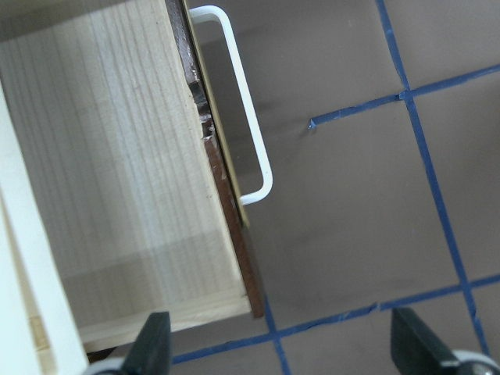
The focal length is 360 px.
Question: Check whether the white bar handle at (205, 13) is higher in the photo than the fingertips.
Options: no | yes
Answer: yes

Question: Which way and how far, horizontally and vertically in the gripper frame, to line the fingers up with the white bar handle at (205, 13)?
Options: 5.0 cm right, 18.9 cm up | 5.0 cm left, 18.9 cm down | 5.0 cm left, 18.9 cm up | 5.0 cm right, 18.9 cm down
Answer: 5.0 cm left, 18.9 cm up

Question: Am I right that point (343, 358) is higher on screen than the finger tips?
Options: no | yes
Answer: no

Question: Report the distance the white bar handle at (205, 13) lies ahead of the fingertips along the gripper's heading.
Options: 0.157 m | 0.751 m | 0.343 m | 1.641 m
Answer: 0.157 m

